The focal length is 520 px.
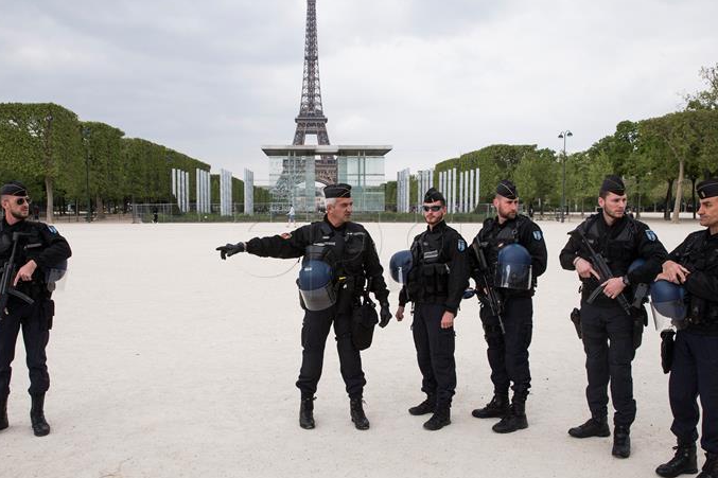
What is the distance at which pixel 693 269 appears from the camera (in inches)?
162

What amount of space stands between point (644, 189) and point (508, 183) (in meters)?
56.6

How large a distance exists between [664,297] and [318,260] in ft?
9.40

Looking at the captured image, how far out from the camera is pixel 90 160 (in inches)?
2061

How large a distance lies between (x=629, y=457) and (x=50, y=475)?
4.66 meters

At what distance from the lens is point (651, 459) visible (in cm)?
440

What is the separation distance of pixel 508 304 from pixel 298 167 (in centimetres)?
5477

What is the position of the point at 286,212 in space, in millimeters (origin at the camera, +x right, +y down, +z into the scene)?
(-7743, -2861, 55437)

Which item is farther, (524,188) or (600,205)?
(524,188)

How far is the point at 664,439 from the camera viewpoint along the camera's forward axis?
188 inches

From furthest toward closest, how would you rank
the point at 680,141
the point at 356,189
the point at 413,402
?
the point at 356,189, the point at 680,141, the point at 413,402

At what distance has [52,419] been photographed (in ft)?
16.5

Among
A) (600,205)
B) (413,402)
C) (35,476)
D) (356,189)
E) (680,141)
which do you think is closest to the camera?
(35,476)

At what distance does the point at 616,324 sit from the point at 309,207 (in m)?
51.7

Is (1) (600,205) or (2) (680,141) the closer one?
(1) (600,205)

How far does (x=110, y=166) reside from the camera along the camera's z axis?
5484cm

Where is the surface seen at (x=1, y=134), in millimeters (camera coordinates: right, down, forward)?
(-30741, -9035, 43621)

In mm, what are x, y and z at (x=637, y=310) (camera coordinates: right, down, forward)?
(2330, 591, 4428)

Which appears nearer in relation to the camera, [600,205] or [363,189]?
[600,205]

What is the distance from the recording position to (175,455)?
433 centimetres

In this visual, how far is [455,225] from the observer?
4715cm

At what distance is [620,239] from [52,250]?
5.17m

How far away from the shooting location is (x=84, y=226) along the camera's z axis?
138 ft
